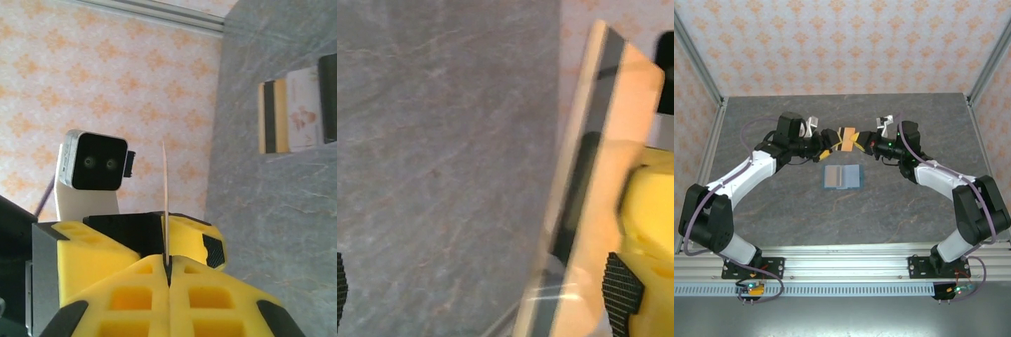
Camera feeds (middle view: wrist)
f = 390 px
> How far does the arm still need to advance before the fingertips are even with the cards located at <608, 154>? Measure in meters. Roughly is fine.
0.02
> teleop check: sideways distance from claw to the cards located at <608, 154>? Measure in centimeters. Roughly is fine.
right by 4
